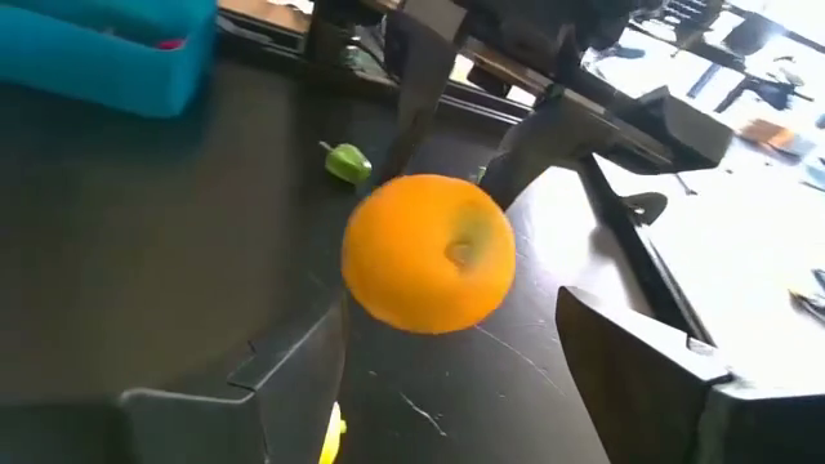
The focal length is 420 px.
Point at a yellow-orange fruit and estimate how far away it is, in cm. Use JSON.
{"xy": [428, 253], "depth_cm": 14.4}
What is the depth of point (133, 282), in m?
0.251
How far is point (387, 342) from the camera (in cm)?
28.4
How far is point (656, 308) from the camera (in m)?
0.410
